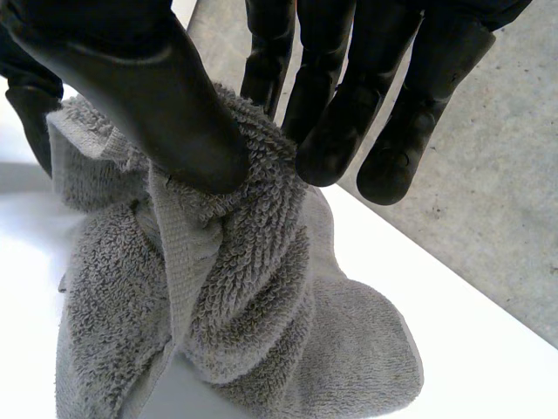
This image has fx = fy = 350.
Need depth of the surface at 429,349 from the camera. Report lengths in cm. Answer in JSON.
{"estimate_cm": 39.0}
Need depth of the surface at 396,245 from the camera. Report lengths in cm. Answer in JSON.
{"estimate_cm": 62.0}
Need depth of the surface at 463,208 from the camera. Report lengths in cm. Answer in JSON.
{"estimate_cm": 62.8}
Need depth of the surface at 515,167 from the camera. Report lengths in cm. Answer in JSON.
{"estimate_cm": 57.7}
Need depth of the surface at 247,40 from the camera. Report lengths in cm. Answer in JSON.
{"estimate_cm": 84.0}
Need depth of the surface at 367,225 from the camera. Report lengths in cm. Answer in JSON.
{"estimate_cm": 63.6}
